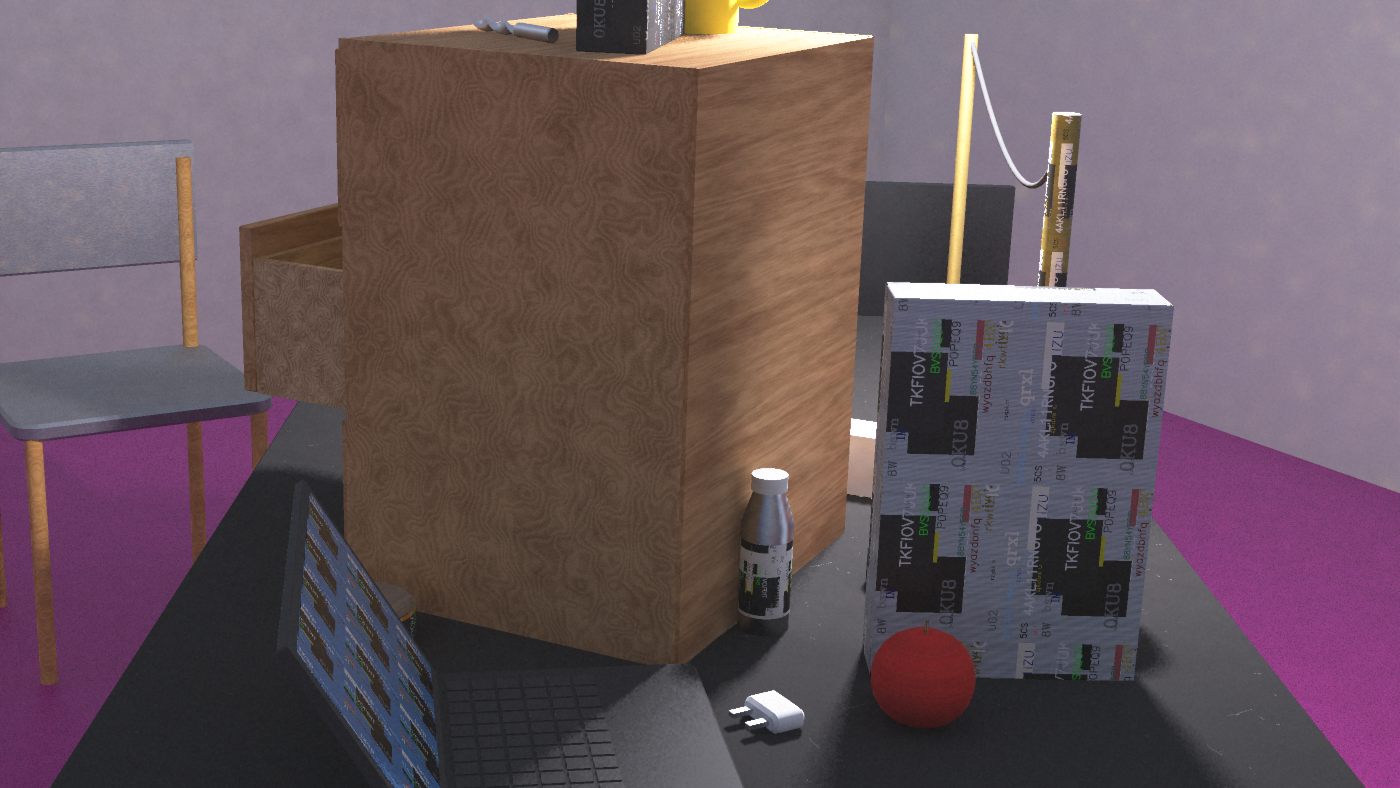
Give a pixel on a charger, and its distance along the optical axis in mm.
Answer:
[770,713], 1344 mm

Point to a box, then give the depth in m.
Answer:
[1017,473], 1.405 m

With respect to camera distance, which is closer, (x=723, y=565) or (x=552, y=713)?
(x=552, y=713)

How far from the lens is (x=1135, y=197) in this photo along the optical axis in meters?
4.98

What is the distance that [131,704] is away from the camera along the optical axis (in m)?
1.35

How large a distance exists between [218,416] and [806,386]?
1.79 meters

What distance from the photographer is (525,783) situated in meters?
1.23

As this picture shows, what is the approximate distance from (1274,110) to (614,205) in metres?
3.56

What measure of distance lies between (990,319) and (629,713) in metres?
0.40

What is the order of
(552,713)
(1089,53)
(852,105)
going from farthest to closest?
(1089,53) → (852,105) → (552,713)

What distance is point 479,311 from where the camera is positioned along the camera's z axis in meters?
1.44

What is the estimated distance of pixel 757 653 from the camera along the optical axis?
4.863 ft

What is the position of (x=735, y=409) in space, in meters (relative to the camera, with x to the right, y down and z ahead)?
(0.028, 0.012, 1.474)

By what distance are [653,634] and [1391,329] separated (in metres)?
3.36

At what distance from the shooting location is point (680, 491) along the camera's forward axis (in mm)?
1407

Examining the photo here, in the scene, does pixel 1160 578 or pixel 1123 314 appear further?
pixel 1160 578

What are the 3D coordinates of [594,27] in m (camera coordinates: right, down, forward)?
(-0.080, -0.280, 1.404)

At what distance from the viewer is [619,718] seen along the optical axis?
4.375 feet

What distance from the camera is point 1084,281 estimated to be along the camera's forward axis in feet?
17.02
